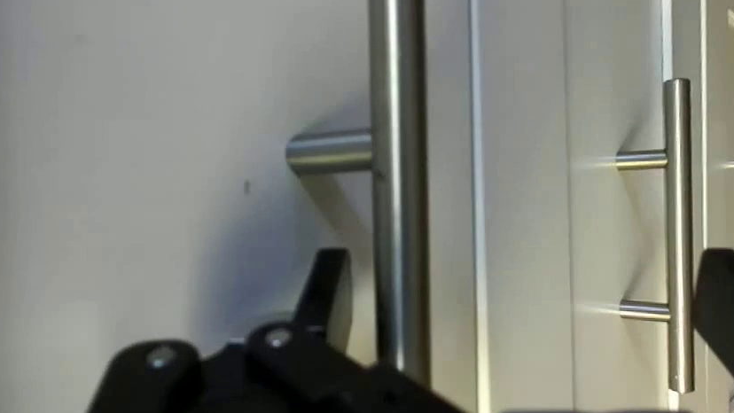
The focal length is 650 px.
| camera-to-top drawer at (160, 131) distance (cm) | 12.8 |
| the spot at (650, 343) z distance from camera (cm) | 36.3 |
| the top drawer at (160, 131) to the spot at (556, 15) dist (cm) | 18.9 |
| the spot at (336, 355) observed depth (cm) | 10.9 |
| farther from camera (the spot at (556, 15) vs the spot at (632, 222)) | spot at (632, 222) |
